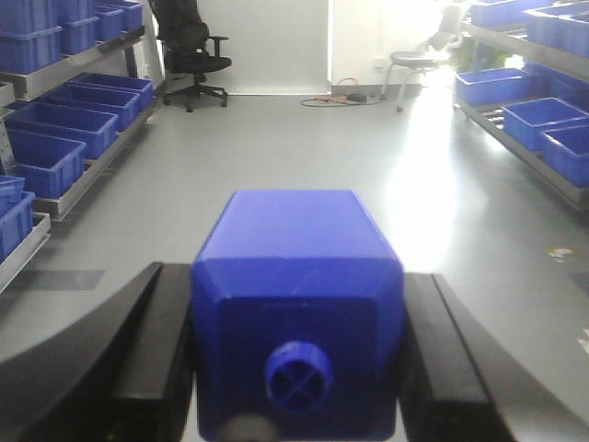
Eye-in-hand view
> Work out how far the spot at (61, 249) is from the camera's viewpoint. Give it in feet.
~7 ft
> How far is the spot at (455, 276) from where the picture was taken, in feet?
~6 ft
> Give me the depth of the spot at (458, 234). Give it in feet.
~7 ft
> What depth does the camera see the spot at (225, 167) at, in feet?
~9 ft
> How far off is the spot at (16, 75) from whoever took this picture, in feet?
~6 ft
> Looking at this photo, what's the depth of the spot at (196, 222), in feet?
~7 ft
